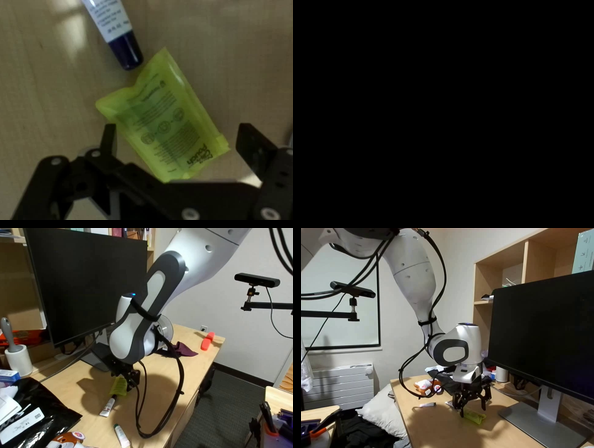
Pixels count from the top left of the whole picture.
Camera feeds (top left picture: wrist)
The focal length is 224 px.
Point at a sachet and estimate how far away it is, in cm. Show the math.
Position in the image: (164, 122)
Endpoints: (134, 83), (202, 168)
Apparent size = sqrt((202 - 134)**2 + (168 - 83)**2) = 109 px
True size ~ 8.2 cm
Distance = focal length * true size / apparent size = 224 * 8.2 / 109 = 16.9 cm
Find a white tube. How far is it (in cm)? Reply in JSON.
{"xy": [115, 27], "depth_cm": 13.4}
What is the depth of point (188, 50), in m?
0.163
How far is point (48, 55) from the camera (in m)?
0.150
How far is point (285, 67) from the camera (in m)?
0.178
